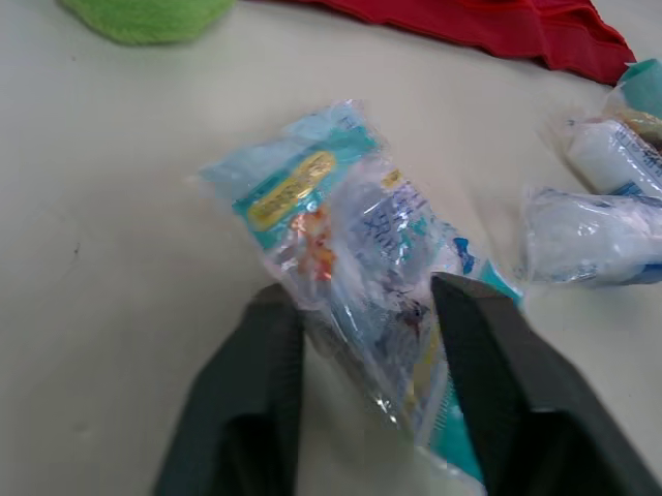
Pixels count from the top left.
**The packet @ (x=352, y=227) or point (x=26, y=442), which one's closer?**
Point (x=26, y=442).

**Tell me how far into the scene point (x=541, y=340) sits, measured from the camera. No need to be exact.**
3 inches.

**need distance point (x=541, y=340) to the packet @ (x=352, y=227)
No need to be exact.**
2 inches.

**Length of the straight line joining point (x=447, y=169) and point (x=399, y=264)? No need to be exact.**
3 inches.

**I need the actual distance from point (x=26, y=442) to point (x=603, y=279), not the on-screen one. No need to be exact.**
7 inches.

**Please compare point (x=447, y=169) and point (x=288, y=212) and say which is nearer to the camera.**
Point (x=288, y=212).

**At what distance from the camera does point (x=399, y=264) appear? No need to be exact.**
4 inches.

